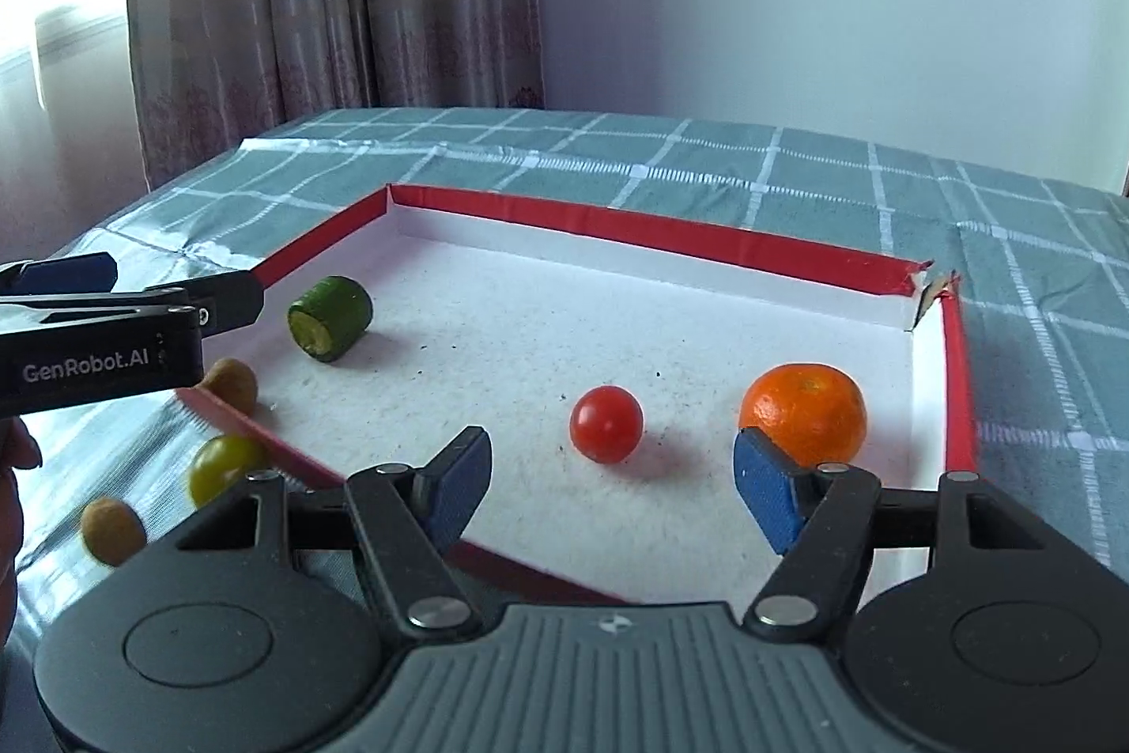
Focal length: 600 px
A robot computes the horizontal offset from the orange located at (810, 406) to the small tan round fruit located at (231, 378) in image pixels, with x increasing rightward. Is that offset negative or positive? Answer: negative
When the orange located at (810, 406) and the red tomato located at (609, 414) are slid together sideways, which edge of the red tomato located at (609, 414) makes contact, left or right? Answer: right
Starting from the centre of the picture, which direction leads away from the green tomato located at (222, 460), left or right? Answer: right
